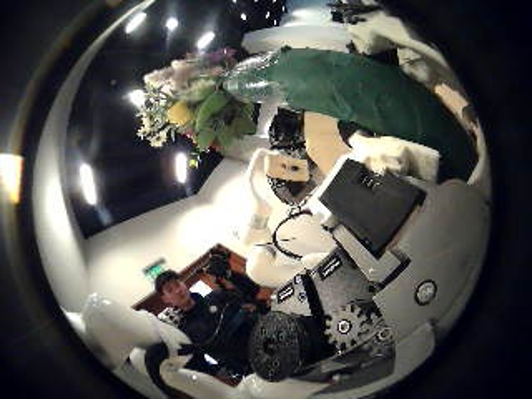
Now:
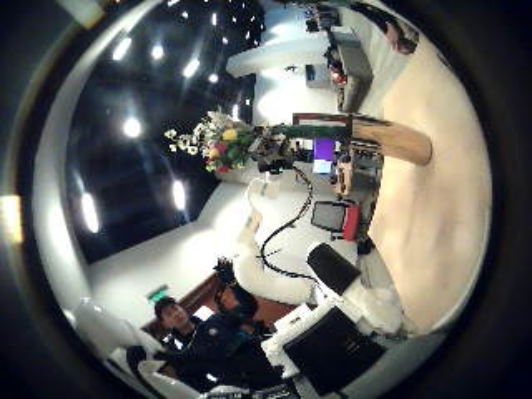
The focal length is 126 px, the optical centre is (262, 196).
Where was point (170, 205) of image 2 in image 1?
[171, 178]
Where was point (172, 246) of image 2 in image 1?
[171, 220]
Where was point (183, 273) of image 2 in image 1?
[183, 247]
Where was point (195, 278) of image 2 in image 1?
[194, 252]
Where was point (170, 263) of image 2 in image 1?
[169, 236]
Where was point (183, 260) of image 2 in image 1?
[183, 233]
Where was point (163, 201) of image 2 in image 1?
[164, 175]
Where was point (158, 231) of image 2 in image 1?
[158, 204]
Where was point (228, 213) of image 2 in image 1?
[230, 189]
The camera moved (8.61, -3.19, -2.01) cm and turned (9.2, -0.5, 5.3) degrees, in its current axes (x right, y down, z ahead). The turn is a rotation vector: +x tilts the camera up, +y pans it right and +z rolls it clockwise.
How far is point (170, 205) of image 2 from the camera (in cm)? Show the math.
Same point in image 1: (171, 178)
Lens distortion: too large to triangulate
Estimated depth ≈ 268.4 cm
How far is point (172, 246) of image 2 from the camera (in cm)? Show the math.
Same point in image 1: (171, 220)
Lens distortion: too large to triangulate
Estimated depth ≈ 213.3 cm
